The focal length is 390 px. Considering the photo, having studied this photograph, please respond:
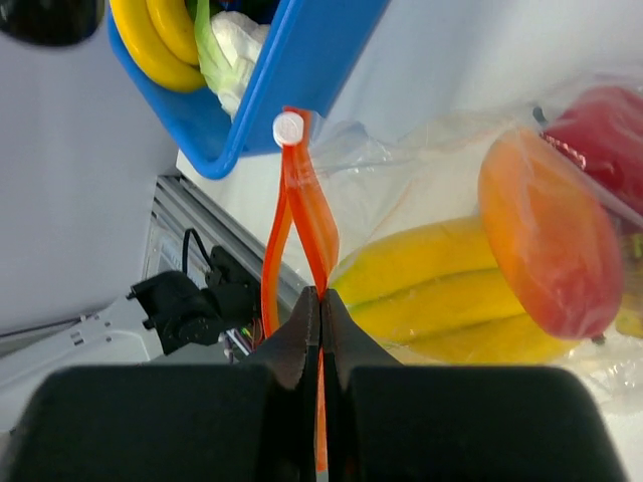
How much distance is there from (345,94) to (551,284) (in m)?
0.281

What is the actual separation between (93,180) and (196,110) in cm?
31.2

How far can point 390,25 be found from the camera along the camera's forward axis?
361mm

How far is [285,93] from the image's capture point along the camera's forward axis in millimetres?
343

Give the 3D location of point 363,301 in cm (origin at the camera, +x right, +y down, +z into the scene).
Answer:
(2.4, 3.6, 24.9)

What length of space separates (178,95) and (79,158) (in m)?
0.270

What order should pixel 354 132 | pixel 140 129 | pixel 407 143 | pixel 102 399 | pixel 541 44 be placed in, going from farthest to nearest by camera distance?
1. pixel 140 129
2. pixel 354 132
3. pixel 407 143
4. pixel 541 44
5. pixel 102 399

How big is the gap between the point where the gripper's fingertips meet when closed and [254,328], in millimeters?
407

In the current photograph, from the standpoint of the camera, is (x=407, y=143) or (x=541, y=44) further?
(x=407, y=143)

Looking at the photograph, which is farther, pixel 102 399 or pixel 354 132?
pixel 354 132

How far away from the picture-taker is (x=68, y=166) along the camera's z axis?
58.6cm

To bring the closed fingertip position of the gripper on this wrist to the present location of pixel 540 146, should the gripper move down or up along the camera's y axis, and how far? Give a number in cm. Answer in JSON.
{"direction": "up", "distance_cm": 7.6}

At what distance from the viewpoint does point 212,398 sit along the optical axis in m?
0.033

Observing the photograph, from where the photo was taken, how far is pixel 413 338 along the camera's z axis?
25.5 centimetres

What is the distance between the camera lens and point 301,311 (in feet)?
0.380

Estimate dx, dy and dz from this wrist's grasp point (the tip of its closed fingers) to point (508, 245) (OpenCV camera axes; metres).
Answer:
(0.105, -0.019, 0.072)

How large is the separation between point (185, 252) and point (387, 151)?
0.393 meters

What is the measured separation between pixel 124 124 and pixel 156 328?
1.210ft

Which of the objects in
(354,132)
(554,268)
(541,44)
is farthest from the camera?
(354,132)

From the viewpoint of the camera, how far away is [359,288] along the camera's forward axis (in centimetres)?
24.6

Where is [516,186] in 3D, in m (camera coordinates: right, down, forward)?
(0.107, -0.033, 0.219)

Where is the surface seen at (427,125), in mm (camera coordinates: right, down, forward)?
(89, -105, 342)

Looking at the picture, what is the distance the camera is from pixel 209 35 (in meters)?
0.348

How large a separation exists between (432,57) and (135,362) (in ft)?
1.352

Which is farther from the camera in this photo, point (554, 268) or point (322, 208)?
point (554, 268)

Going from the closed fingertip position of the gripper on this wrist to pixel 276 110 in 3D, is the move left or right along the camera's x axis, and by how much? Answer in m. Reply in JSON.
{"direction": "left", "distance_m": 0.042}

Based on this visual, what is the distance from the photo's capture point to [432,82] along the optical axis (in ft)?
1.114
